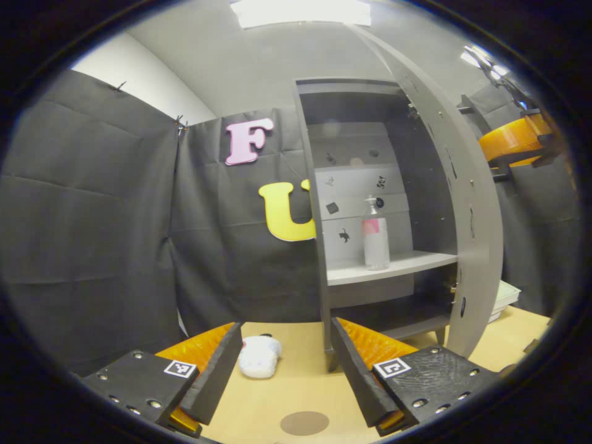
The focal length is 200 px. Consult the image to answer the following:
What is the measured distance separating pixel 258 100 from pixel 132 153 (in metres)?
2.219

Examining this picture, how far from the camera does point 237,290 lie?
3.020ft

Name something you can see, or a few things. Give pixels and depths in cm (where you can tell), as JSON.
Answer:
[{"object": "open grey cabinet", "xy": [385, 203], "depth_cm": 69.6}, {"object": "round brown coaster", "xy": [304, 423]}, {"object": "bottle", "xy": [375, 237], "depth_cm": 45.4}, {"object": "table", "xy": [274, 401]}, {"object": "pale shelf", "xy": [394, 269], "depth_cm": 41.6}]

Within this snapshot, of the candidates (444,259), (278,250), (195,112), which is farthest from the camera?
(195,112)

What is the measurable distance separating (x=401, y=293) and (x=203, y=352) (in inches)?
29.45

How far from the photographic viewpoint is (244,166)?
3.314ft

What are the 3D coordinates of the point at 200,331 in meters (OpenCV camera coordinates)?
(-0.550, 0.731, 0.890)

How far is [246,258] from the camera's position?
923 mm

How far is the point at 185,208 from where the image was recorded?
0.950 metres

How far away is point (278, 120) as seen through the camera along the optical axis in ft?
3.518

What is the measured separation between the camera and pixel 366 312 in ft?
1.894

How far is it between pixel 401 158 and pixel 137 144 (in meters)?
1.282

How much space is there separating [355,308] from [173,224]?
3.278 ft

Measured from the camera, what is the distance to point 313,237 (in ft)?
2.921

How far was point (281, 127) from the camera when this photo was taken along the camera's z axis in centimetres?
105.8

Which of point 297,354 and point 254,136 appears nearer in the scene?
point 297,354

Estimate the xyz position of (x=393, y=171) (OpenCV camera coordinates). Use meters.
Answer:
(0.400, -0.235, 0.710)

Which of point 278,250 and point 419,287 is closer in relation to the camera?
point 419,287
